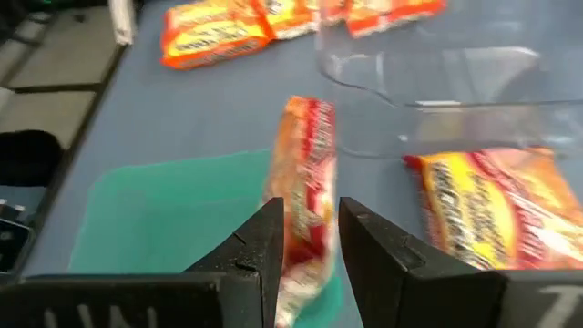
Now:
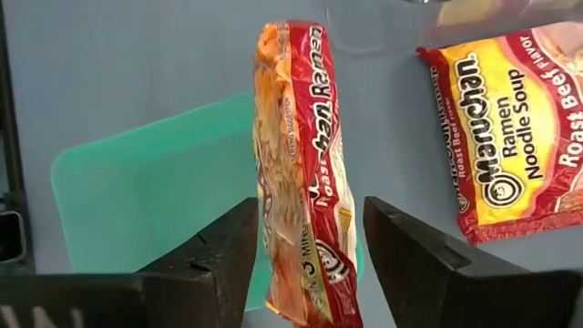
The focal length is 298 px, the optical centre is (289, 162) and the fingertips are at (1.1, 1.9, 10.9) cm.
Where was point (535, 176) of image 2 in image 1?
[503, 260]
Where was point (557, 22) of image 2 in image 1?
[504, 147]
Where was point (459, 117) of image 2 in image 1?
[435, 205]
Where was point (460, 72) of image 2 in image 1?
[435, 171]
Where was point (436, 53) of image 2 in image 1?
[416, 157]
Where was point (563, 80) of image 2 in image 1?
[514, 186]
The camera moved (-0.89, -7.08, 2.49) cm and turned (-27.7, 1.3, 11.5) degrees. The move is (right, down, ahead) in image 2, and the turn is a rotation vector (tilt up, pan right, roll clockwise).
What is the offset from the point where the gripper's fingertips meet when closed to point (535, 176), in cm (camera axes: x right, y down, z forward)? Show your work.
Same point in image 1: (503, 260)
Lens distortion: small
Corrected for the turn = (503, 260) rotated by (27.7, -1.3, -11.5) degrees = (492, 70)
Shift in y = 70 − 176 = -106 px
Pixels from centre = 70 − 162 = -92 px
Depth = (focal length × move down − pixels from centre × move ahead) / shift = (298 × (-7.08) − (-92) × 2.49) / (-106) = (-2109.84 − (-229.08)) / (-106) = -1880.76 / (-106) = 17.7 cm
Right of the camera ≈ 14.9 cm
Down from the camera ≈ 0.8 cm
Offset = (right, down, depth) − fingertips = (14.9, 0.8, 17.7) − (1.1, 1.9, 10.9) = (13.8, -1.1, 6.8) cm
Would closing now pinch that exact spot? no
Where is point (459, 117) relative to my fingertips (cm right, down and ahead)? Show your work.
Same point in image 1: (435, 205)
Lens distortion: small
Corrected for the turn = (435, 205) rotated by (27.7, -1.3, -11.5) degrees = (428, 25)
Shift in y = 25 − 117 = -92 px
Pixels from centre = 25 − 162 = -137 px
Depth = (focal length × move down − pixels from centre × move ahead) / shift = (298 × (-7.08) − (-137) × 2.49) / (-92) = (-2109.84 − (-341.13)) / (-92) = -1768.71 / (-92) = 19.2 cm
Right of the camera = (x − centre x) × depth / focal length = (459 − 289) × 19.2 / 298 = 11.0 cm
Down from the camera = (y − centre y) × depth / focal length = (117 − 162) × 19.2 / 298 = -2.9 cm
Offset = (right, down, depth) − fingertips = (11.0, -2.9, 19.2) − (1.1, 1.9, 10.9) = (9.9, -4.8, 8.3) cm
Would closing now pinch that exact spot? no
